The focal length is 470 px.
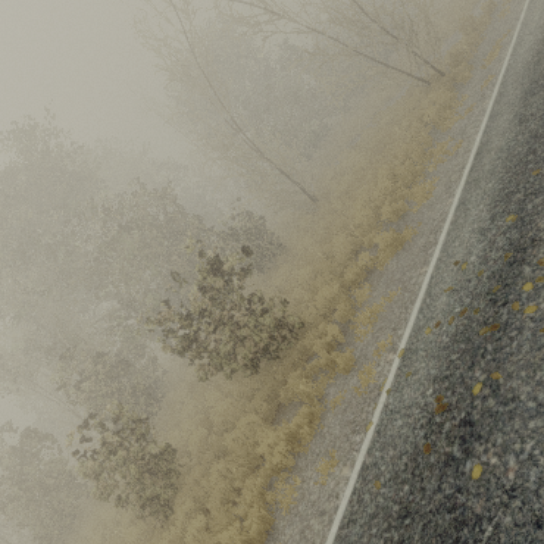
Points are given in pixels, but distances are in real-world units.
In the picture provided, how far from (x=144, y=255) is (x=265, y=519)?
14261mm

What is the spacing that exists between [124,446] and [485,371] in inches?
329

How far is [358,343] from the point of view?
965 cm

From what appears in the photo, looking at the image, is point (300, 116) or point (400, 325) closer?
point (400, 325)

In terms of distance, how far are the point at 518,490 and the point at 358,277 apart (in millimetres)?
7152

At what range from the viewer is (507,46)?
14167mm

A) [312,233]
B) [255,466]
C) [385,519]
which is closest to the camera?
[385,519]

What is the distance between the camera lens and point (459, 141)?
1210 centimetres

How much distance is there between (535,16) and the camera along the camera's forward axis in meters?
13.2

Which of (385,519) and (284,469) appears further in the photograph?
(284,469)

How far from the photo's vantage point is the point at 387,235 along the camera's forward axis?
1102cm

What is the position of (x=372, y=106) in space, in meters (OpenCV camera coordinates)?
(5.72, -9.81, 28.21)

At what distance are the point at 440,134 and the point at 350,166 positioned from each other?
25.9 ft

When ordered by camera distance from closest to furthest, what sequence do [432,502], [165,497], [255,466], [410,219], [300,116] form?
[432,502]
[255,466]
[165,497]
[410,219]
[300,116]

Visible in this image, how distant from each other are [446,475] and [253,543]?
3808 millimetres

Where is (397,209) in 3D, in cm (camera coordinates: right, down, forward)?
(302, -161, 1229)

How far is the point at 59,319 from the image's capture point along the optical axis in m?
19.8

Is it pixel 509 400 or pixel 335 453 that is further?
pixel 335 453

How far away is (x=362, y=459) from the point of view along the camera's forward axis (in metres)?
6.84

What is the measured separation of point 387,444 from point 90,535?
526 inches

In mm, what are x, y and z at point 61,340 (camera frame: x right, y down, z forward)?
(-9608, 3089, 20390)

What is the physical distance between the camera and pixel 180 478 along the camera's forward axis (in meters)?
11.7

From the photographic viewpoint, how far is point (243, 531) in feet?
26.4
